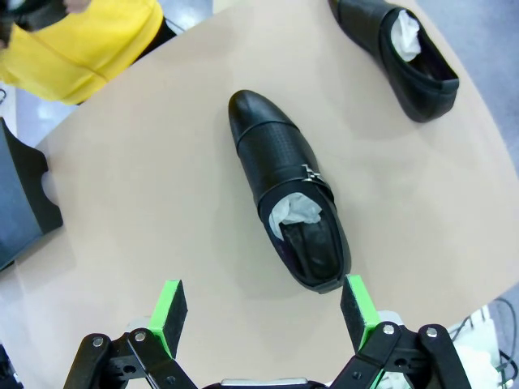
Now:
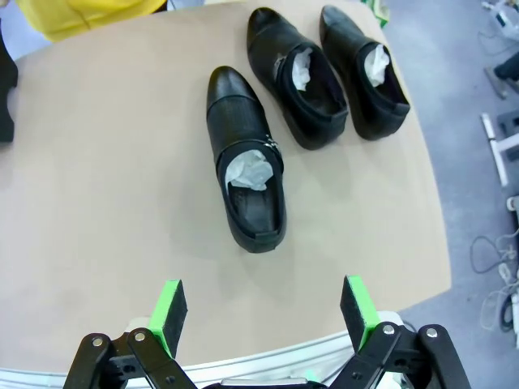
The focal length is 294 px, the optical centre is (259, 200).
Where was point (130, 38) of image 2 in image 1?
[137, 87]
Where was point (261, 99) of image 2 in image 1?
[292, 111]
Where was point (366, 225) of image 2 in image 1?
[439, 222]
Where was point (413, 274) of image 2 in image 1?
[498, 260]
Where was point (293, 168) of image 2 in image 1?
[348, 180]
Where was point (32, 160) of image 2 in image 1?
[87, 237]
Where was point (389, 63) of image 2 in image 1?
[420, 28]
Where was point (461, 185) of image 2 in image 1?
out of view
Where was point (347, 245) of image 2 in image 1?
[423, 249]
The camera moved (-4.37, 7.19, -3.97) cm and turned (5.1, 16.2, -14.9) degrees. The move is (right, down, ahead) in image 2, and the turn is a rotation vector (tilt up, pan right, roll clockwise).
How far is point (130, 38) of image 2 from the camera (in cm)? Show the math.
Same point in image 1: (137, 87)
Lens distortion: too large to triangulate
Depth by eye ≈ 43.3 cm
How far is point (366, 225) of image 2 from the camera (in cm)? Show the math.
Same point in image 1: (439, 222)
Lens distortion: too large to triangulate
Depth by eye ≈ 43.2 cm
